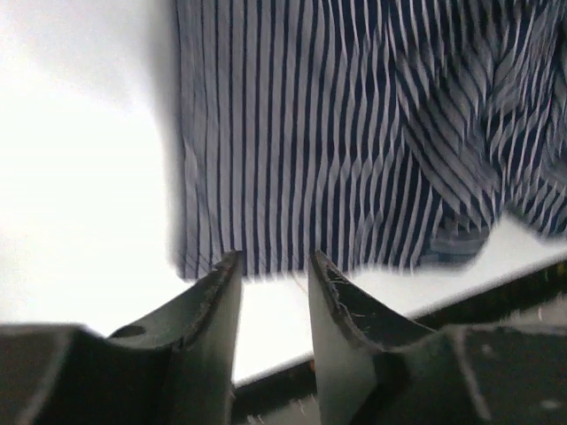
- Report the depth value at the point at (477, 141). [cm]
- 20.2 centimeters
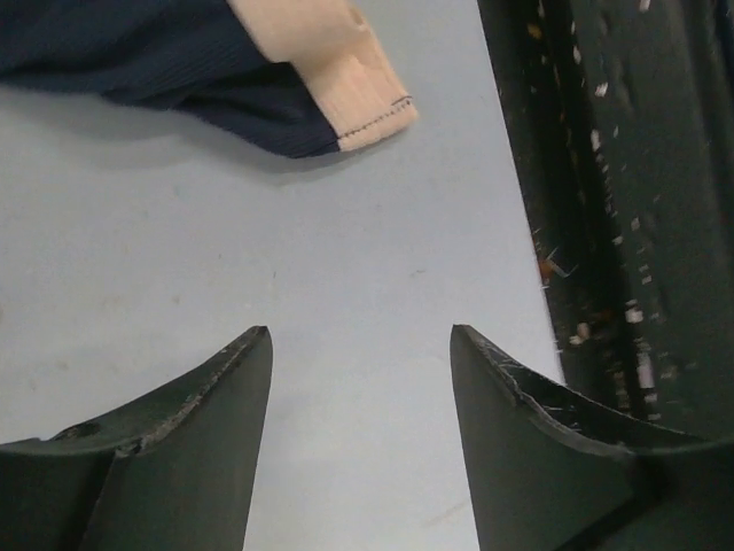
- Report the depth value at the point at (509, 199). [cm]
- 21.3 centimeters
